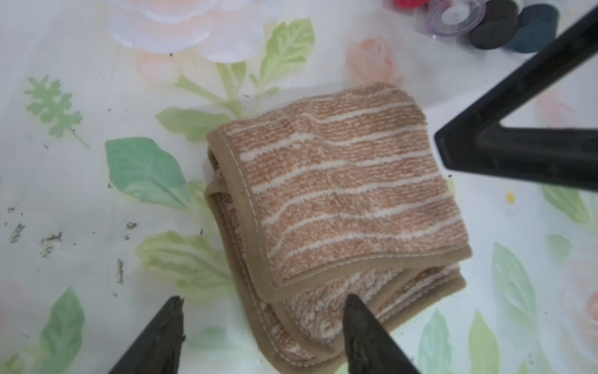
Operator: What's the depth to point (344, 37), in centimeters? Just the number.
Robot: 18
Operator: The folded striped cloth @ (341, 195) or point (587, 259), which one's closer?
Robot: folded striped cloth @ (341, 195)
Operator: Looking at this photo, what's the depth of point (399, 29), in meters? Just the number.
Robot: 0.19
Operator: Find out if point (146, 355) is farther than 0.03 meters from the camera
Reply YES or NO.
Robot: YES.
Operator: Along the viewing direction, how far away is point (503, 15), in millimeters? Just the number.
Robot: 194
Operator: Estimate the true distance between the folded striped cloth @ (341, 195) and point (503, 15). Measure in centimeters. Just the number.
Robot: 17
